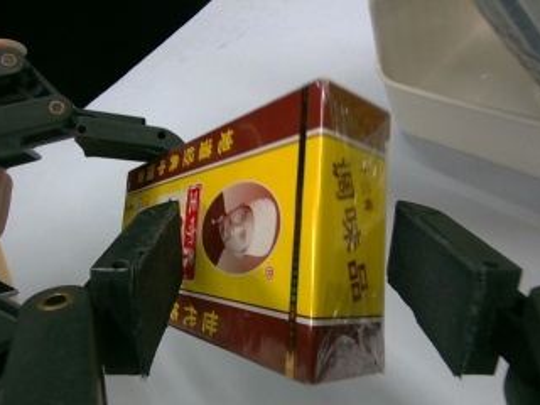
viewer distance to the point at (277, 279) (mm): 62
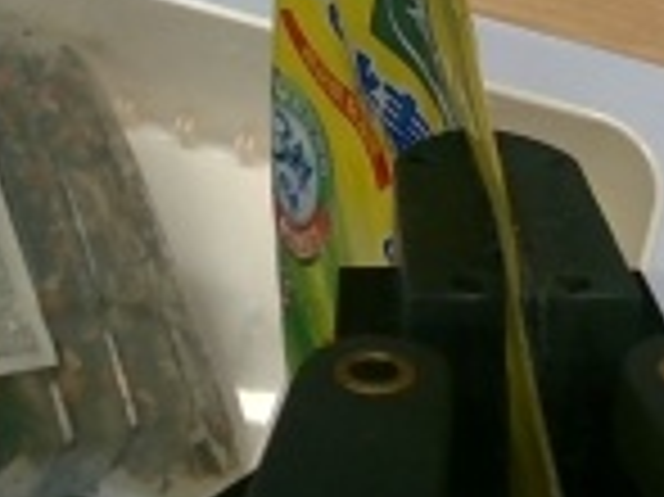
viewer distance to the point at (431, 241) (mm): 89
